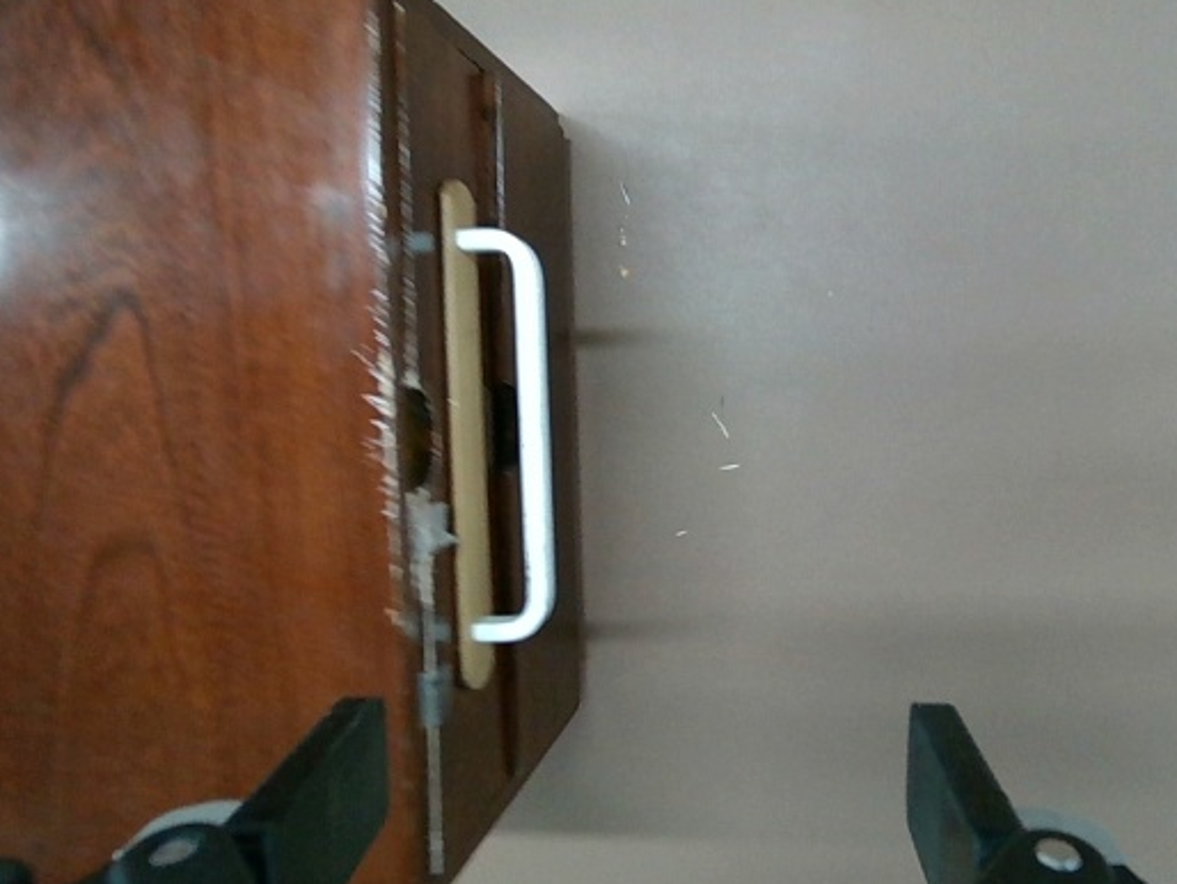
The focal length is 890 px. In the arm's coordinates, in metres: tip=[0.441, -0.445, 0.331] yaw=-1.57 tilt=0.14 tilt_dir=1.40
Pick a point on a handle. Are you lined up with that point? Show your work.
Handle: pixel (527, 285)
Where the gripper would land: (768, 460)
Gap right in the image ≈ -0.082 m
Gap up in the image ≈ 0.091 m
Image right, in the arm's axes = (cos(yaw), sin(yaw)) = (cos(-1.57), sin(-1.57)) = (0.001, -1.000)
Image up, in the arm's axes = (-sin(yaw), cos(yaw)) = (1.000, 0.001)
Move = gap right × image right + gap up × image up = -0.082 × (0.001, -1.000) + 0.091 × (1.000, 0.001) = (0.091, 0.082) m
Target = tip + move = (0.441, -0.445) + (0.091, 0.082) = (0.532, -0.363) m
Length of the move = √(0.091² + 0.082²) = 0.122 m
Lined up (within 0.02 m)? 0.122 ≥ 0.02, so no
